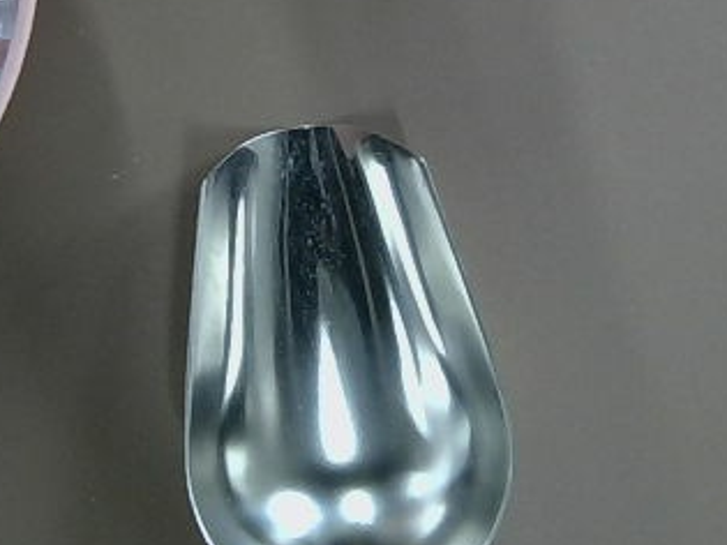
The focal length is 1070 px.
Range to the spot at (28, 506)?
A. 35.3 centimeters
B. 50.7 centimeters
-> A.
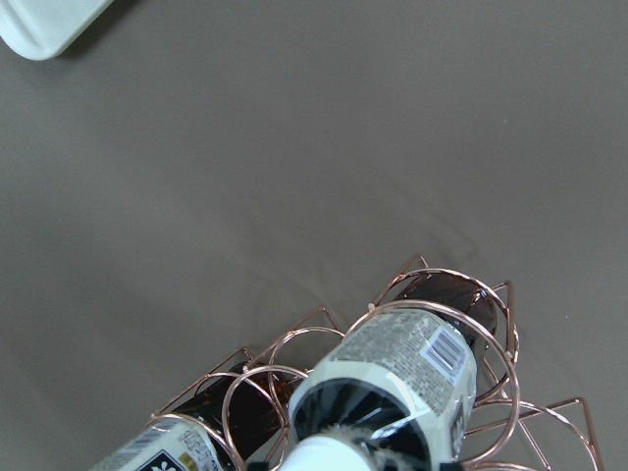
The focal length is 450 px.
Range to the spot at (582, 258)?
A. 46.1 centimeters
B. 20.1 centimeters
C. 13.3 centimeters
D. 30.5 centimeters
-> D.
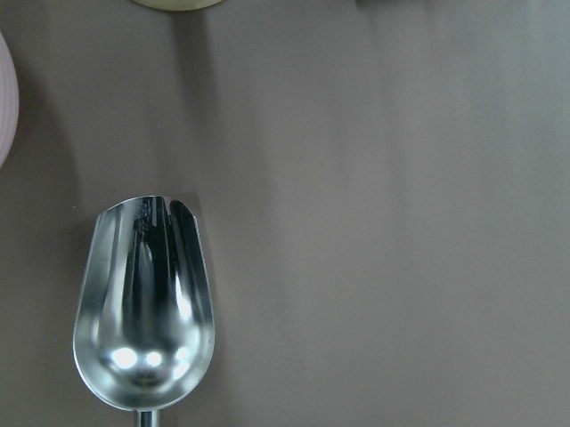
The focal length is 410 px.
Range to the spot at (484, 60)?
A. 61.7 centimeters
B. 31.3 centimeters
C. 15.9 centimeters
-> B.
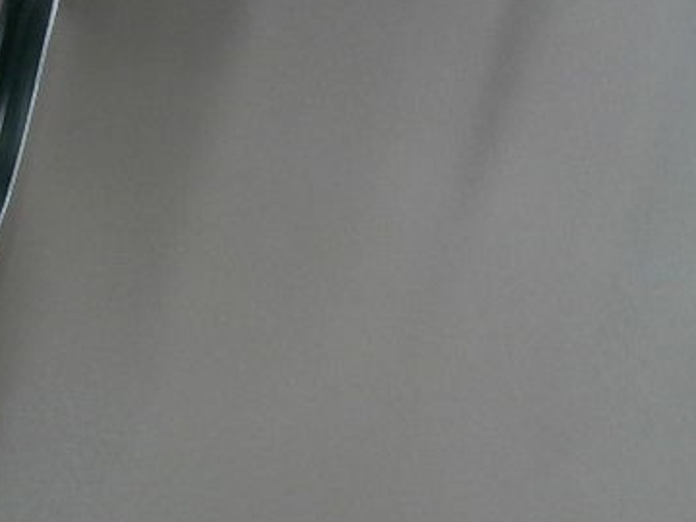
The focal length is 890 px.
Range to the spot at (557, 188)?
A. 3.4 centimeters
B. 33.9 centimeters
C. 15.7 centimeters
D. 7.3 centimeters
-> B.
